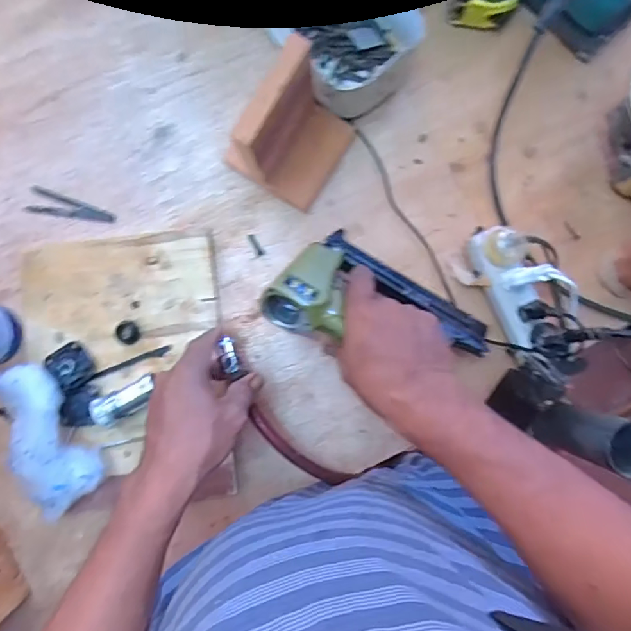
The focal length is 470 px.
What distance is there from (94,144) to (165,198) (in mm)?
99

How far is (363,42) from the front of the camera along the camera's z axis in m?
0.501

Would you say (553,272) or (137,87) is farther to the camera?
(137,87)

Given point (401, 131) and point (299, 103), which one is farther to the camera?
point (401, 131)

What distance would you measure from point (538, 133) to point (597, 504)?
0.395 metres

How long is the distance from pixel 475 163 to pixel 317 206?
0.176 m

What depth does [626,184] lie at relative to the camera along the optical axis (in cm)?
48.9

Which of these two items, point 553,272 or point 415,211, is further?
point 415,211

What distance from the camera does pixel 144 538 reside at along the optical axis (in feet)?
1.082

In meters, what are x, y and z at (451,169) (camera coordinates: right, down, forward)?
(0.146, -0.158, 0.512)

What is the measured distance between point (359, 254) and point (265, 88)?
174 millimetres

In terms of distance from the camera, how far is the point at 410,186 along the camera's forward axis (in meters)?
0.512

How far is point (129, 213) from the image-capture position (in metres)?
0.508

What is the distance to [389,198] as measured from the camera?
0.511 m

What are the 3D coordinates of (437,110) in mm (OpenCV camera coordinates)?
(132, -222, 513)

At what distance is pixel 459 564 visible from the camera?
0.933ft

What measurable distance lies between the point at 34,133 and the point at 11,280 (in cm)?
16.2

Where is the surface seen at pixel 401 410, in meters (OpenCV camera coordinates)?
(0.064, 0.071, 0.355)

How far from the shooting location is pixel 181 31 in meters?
0.513

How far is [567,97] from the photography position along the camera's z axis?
518 mm

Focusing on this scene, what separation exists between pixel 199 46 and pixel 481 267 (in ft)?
1.251
